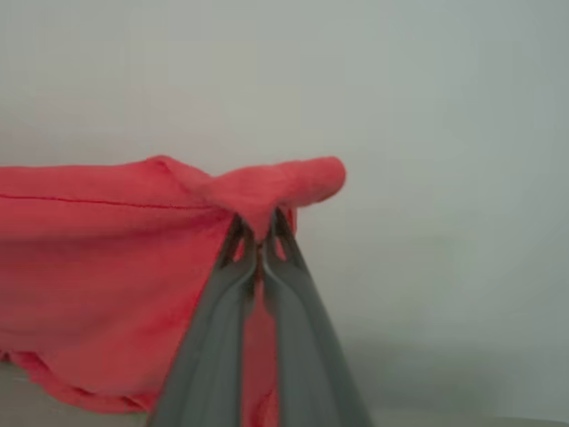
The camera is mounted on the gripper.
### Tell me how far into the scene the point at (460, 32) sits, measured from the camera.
The point at (460, 32) sits about 0.216 m away.

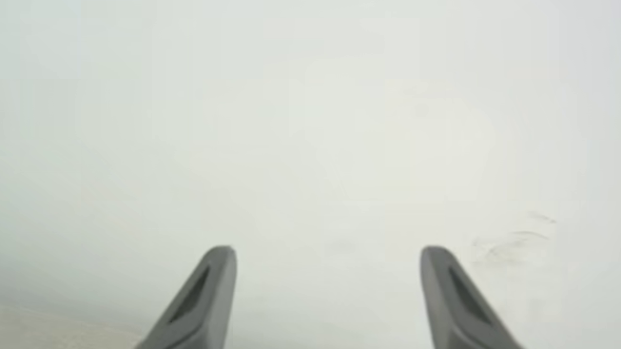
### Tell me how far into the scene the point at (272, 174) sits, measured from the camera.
The point at (272, 174) sits about 0.510 m away.

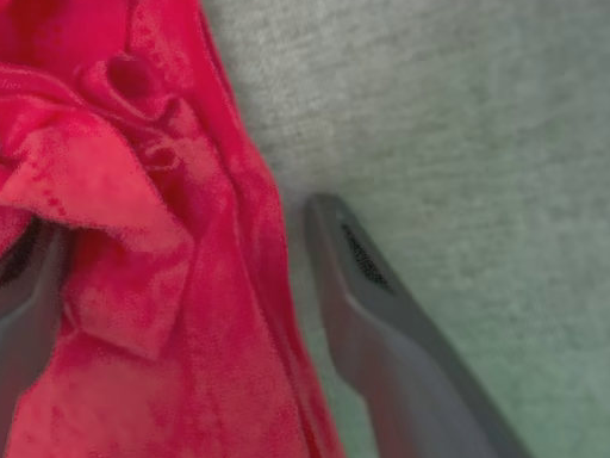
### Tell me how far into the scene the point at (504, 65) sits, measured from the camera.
The point at (504, 65) sits about 0.087 m away.

